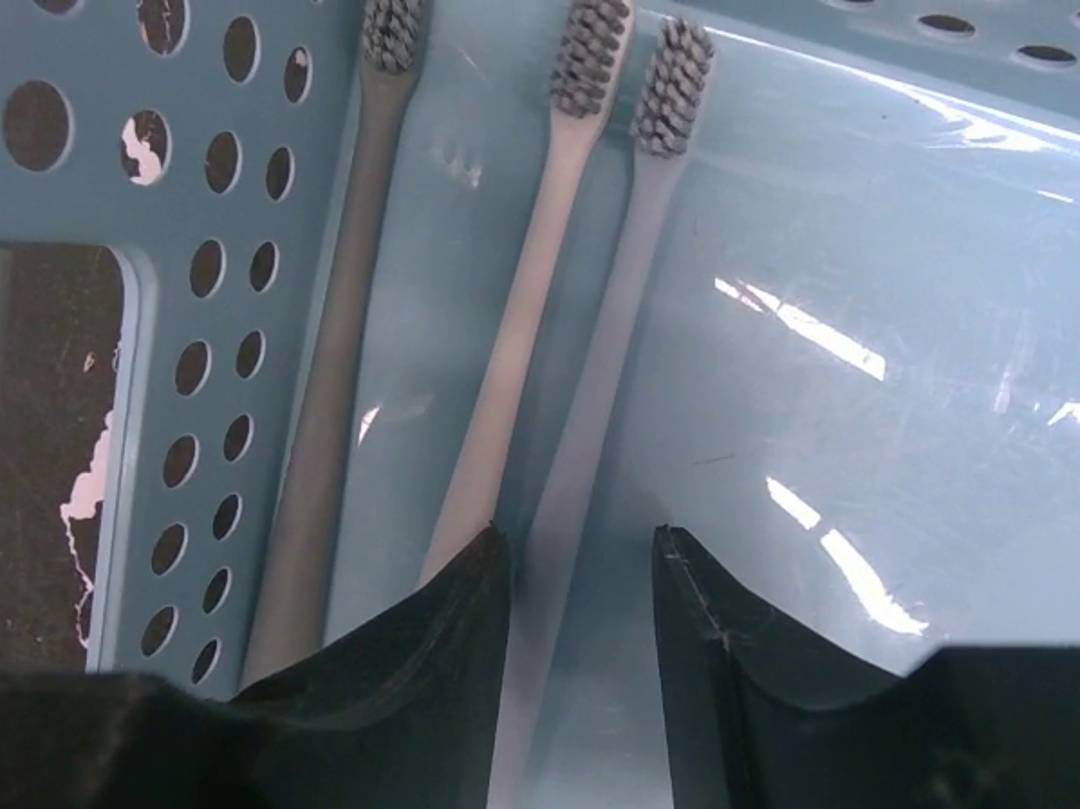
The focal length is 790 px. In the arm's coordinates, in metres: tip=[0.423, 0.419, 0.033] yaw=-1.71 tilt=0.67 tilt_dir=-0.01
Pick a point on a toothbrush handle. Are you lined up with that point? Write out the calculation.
Toothbrush handle: pixel (465, 519)
Spot straight below the gripper: (554, 526)
Gap right in the image ≈ -0.018 m
Gap up in the image ≈ 0.003 m
Image right, in the arm's axes = (cos(yaw), sin(yaw)) = (cos(-1.71), sin(-1.71)) = (-0.139, -0.990)
Image up, in the arm's axes = (-sin(yaw), cos(yaw)) = (0.990, -0.139)
Move = gap right * image right + gap up * image up = -0.018 * (-0.139, -0.990) + 0.003 * (0.990, -0.139) = (0.005, 0.017) m
Goal = tip + move = (0.423, 0.419) + (0.005, 0.017) = (0.428, 0.436) m
Distance to move = sqrt(0.005^2 + 0.017^2) = 0.018 m
Lined up (within 0.02 m)? 0.018 < 0.02, so yes
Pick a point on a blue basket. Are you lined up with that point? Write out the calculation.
Blue basket: pixel (986, 419)
Spot straight below the gripper: (554, 526)
Gap right in the image ≈ 0.080 m
Gap up in the image ≈ 0.023 m
Image right, in the arm's axes = (cos(yaw), sin(yaw)) = (cos(-1.71), sin(-1.71)) = (-0.139, -0.990)
Image up, in the arm's axes = (-sin(yaw), cos(yaw)) = (0.990, -0.139)
Move = gap right * image right + gap up * image up = 0.080 * (-0.139, -0.990) + 0.023 * (0.990, -0.139) = (0.012, -0.082) m
Goal = tip + move = (0.423, 0.419) + (0.012, -0.082) = (0.435, 0.337) m
Distance to move = sqrt(0.012^2 + (-0.082)^2) = 0.083 m
Lined up (within 0.02 m)? 0.083 >= 0.02, so no
